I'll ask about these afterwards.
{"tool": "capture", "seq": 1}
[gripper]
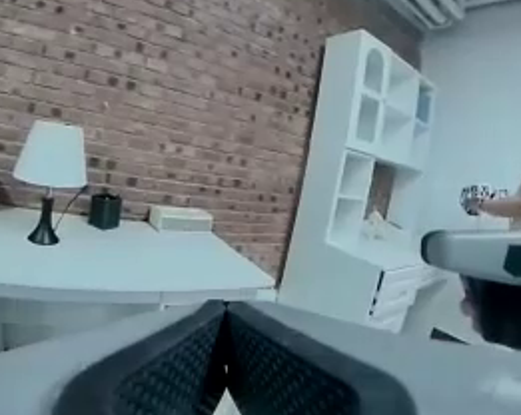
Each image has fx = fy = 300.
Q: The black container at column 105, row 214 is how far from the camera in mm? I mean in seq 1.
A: 1027
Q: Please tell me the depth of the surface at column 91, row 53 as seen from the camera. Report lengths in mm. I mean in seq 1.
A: 991
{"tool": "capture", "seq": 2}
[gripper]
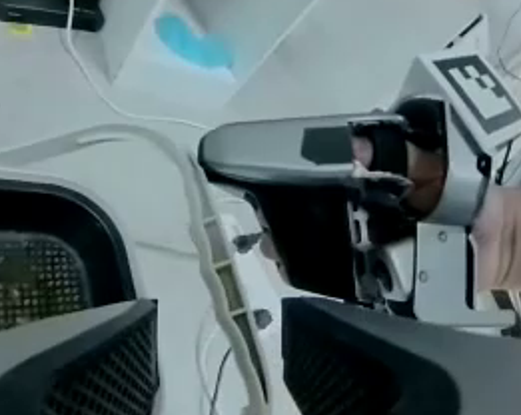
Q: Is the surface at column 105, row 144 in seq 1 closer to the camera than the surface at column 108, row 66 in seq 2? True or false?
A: false
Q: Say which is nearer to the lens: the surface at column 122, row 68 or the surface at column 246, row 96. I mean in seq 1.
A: surface at column 122, row 68
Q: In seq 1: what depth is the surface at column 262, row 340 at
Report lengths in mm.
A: 85
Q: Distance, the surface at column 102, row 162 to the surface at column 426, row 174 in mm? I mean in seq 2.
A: 477
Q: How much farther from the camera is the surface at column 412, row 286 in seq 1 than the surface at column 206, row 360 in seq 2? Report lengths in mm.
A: 1083
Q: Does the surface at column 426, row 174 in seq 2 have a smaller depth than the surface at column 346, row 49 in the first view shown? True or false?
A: true
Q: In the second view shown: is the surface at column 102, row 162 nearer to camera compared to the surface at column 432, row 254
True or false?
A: false
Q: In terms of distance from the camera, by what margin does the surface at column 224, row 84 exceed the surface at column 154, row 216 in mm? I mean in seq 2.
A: 232
